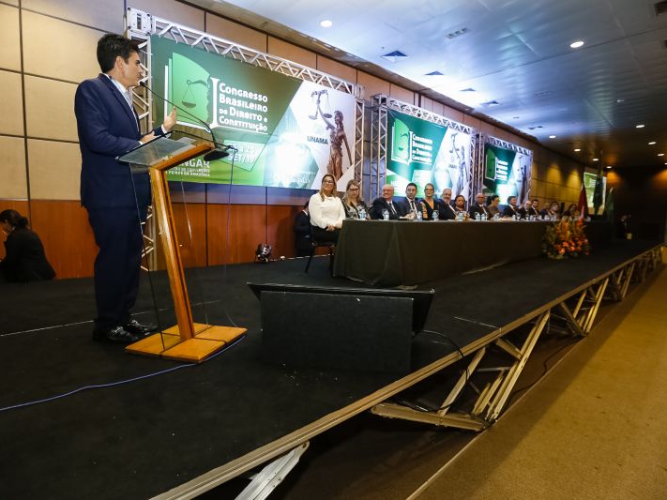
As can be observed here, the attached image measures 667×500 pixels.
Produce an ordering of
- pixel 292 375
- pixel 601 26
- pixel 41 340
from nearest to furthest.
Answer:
pixel 292 375 < pixel 41 340 < pixel 601 26

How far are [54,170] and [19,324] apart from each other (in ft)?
8.02

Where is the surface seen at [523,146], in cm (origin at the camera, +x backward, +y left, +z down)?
(-1126, -594, -321)

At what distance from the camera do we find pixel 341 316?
1476mm

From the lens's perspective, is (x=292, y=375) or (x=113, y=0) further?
(x=113, y=0)

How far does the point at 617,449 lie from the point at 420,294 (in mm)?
1314

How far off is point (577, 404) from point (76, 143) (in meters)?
4.97

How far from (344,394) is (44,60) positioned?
444 centimetres

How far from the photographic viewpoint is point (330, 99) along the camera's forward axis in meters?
5.68

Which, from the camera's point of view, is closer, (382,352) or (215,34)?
(382,352)

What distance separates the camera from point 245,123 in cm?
480

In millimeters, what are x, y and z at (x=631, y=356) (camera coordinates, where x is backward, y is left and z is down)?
(-2985, -2492, 885)

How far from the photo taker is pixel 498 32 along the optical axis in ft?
16.4

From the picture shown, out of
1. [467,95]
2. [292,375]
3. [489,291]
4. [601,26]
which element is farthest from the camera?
[467,95]

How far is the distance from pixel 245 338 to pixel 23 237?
2374 millimetres

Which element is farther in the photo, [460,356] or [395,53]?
[395,53]

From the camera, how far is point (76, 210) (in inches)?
158

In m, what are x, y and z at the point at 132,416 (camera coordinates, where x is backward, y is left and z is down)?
(-1.16, 0.62, 0.52)

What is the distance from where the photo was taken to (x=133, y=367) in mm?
1528

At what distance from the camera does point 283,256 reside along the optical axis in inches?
226

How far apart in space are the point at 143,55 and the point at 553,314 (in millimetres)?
5183

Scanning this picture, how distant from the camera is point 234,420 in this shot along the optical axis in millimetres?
1140

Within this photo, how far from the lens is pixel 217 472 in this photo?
3.00 feet
